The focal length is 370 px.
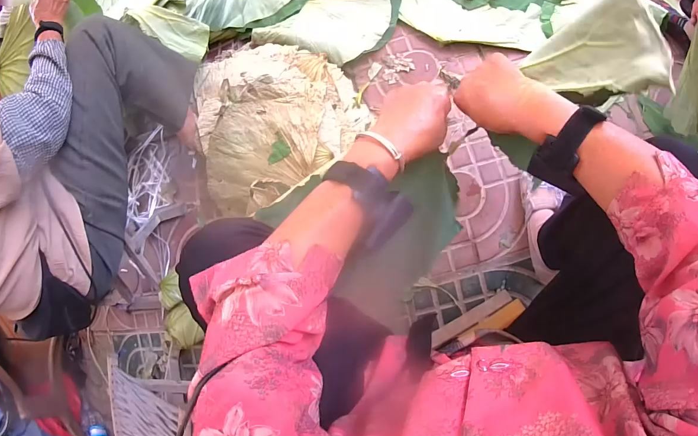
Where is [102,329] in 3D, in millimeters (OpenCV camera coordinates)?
(-735, 358, 874)

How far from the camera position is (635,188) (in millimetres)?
215

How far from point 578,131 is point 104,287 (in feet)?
2.367

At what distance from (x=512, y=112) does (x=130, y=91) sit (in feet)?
2.075

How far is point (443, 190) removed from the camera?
468 mm

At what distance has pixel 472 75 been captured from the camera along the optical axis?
33.6 cm

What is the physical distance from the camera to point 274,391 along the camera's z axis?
22.9 centimetres

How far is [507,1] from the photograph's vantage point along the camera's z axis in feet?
2.317

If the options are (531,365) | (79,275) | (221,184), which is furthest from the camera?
(221,184)

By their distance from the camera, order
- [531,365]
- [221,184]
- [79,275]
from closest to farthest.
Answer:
[531,365] < [79,275] < [221,184]

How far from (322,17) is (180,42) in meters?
0.348

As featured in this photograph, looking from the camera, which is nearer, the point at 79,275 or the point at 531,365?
the point at 531,365

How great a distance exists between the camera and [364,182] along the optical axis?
12.59 inches

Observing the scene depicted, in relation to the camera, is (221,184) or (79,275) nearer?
(79,275)

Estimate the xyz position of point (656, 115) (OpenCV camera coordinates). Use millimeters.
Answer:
(673, -199, 561)

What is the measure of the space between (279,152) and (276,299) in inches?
20.02

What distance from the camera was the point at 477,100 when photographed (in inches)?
12.77

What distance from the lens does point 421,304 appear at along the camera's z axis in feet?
2.275

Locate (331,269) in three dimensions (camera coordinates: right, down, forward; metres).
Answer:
(-0.015, 0.044, 0.314)

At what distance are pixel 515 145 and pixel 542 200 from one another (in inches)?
9.94

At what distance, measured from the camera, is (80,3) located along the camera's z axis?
49.2cm

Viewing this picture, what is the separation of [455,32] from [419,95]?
19.36 inches
